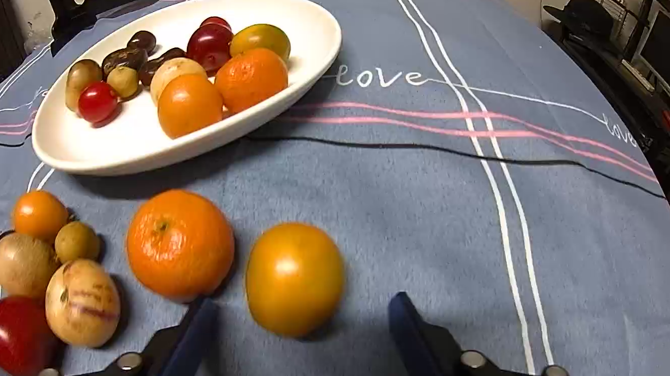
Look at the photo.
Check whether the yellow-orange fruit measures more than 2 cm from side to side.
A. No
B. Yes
B.

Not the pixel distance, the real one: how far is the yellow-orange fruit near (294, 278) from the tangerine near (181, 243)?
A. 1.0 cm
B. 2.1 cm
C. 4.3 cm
C.

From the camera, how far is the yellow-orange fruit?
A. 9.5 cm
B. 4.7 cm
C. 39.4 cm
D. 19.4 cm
A.

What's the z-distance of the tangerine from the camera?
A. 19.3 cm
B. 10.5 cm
B.

